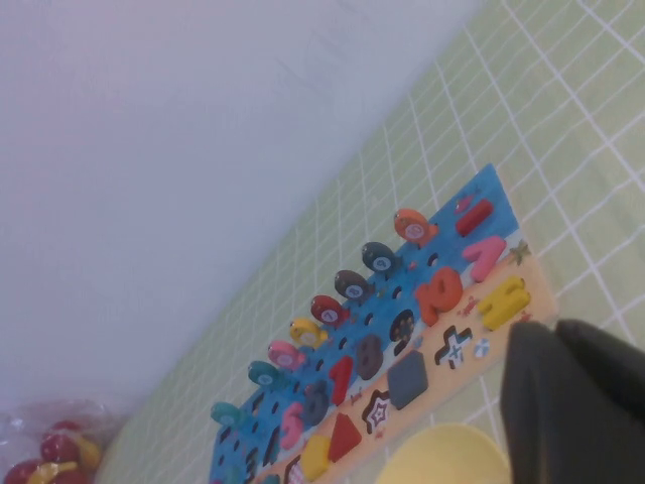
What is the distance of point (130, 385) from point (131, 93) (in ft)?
1.674

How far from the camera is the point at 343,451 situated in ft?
1.564

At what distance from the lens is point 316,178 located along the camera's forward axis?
2.640ft

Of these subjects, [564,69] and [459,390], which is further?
[564,69]

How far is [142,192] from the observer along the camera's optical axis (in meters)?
0.807

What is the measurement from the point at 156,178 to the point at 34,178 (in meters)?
0.156

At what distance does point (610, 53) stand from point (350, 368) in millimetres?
316

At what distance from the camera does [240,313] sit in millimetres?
870

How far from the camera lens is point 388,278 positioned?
54.3 centimetres

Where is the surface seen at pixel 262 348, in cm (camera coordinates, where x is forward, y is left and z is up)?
(74.2, 6.3, -12.2)

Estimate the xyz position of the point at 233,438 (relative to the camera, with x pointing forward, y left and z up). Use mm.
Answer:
(671, 89, -208)

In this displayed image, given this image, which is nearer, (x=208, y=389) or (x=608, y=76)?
(x=608, y=76)

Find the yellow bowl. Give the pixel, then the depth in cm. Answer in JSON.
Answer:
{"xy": [442, 458], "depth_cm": 34.5}

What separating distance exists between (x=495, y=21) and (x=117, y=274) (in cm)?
60.0

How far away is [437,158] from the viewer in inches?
23.23

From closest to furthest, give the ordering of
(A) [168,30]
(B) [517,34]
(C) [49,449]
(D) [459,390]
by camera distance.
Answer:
(D) [459,390]
(B) [517,34]
(A) [168,30]
(C) [49,449]

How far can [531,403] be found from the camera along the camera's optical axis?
10.0cm

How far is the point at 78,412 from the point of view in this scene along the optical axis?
104.4 cm
